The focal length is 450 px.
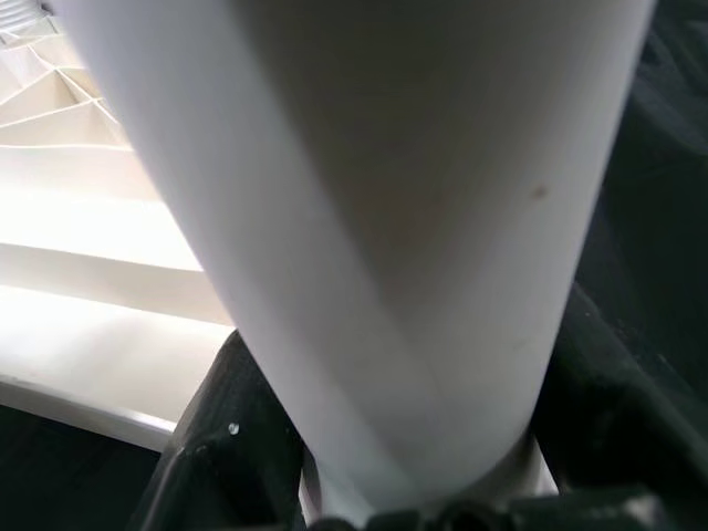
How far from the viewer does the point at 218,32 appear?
4.3 cm

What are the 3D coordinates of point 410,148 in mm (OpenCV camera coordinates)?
(6, -12, 48)

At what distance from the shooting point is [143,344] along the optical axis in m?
0.199

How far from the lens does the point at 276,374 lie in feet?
0.197

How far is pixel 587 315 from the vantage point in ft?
0.209

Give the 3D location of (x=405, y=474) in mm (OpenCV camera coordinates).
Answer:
(7, 29, 60)

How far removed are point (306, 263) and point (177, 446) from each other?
29 mm

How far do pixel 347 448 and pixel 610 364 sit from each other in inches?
1.41

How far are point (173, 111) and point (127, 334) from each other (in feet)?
0.600

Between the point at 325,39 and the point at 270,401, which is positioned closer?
the point at 325,39

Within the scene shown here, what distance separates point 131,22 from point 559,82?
0.145 ft

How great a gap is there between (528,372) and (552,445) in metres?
0.013

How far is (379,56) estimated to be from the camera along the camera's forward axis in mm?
43

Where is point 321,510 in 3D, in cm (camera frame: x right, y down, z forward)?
(-0.5, 4.0, 7.1)

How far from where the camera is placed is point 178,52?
45 mm

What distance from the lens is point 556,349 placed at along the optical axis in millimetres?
60

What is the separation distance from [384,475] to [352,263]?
2.9 cm

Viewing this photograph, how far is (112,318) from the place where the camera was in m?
0.212

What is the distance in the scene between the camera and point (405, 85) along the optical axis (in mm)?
45
